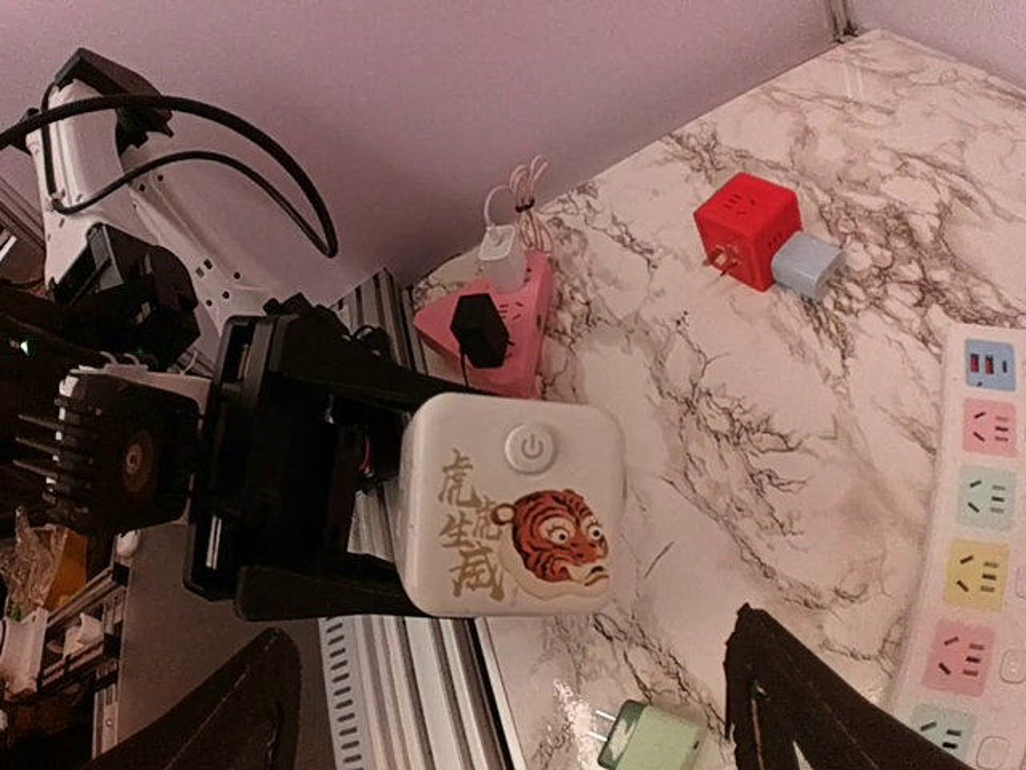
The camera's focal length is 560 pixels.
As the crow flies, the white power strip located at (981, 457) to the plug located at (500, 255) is 0.377 m.
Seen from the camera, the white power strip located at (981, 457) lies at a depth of 0.215 m.
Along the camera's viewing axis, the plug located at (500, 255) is 0.451 m out.
